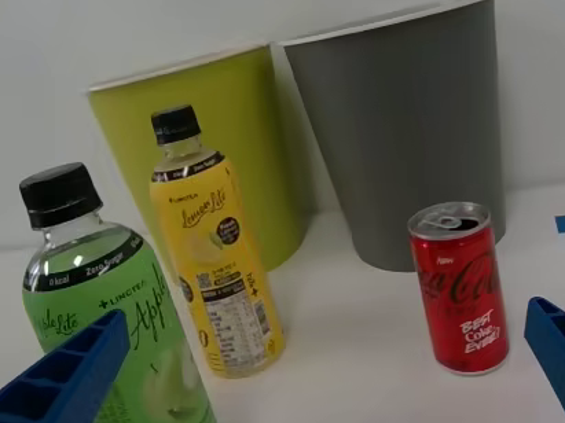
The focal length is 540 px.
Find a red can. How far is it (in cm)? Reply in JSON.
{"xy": [454, 254], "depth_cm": 32.9}
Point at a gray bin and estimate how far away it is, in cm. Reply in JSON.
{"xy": [395, 117], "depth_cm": 45.0}
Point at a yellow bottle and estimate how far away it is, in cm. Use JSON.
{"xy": [198, 206], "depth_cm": 37.1}
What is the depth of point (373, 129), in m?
0.46
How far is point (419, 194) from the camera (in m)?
0.48
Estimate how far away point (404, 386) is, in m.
0.36
